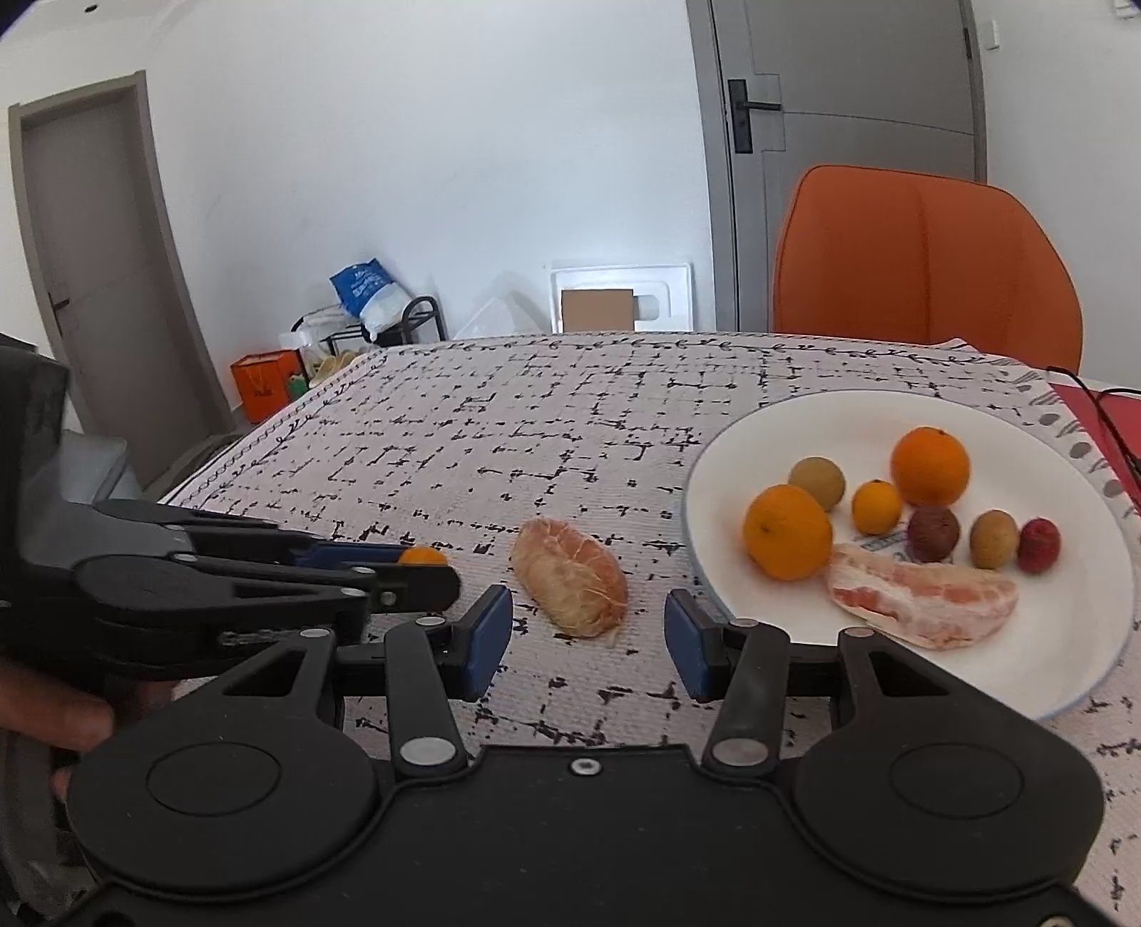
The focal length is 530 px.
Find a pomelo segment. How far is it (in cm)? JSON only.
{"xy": [570, 580], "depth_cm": 21.0}
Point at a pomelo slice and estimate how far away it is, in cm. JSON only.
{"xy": [921, 595], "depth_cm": 16.1}
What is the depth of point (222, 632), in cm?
10.3
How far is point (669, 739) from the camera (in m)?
0.160
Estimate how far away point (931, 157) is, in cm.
111.5
